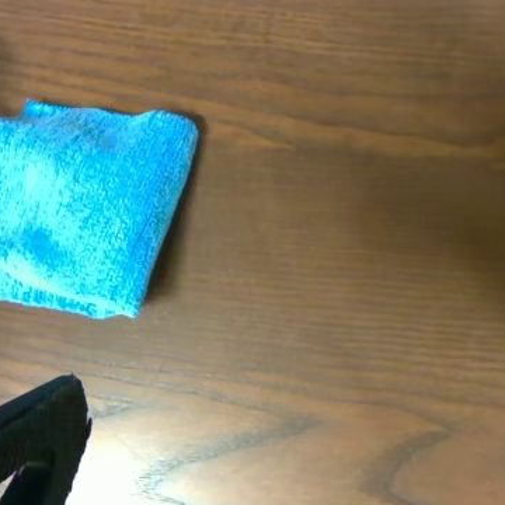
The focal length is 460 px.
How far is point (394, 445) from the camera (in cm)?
27.9
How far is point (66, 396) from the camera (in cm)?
8.8
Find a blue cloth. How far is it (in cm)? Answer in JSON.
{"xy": [65, 174], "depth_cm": 26.7}
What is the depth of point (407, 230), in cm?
30.9
